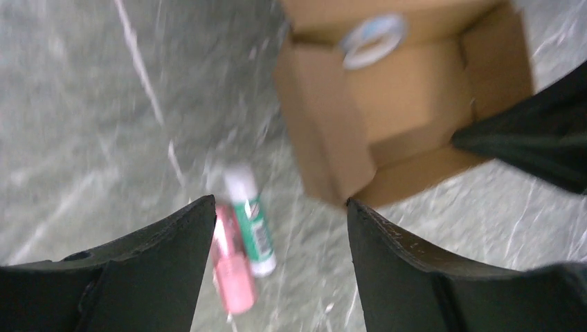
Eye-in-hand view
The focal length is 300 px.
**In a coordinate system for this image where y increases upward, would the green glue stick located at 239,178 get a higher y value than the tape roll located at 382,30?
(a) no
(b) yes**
(a)

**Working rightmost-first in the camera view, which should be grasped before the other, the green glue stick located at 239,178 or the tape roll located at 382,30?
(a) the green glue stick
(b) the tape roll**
(b)

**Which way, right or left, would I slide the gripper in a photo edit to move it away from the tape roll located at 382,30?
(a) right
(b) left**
(b)

